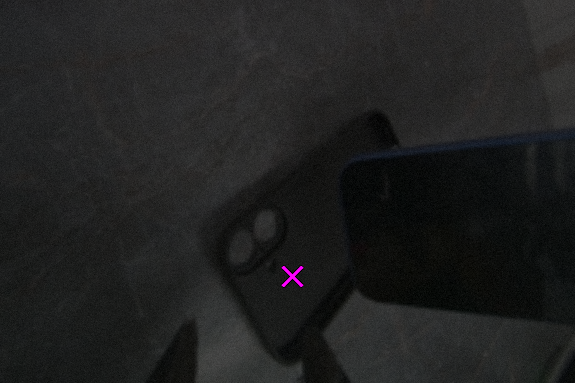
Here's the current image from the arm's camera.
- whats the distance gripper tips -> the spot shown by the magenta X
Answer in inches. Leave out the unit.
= 2.7
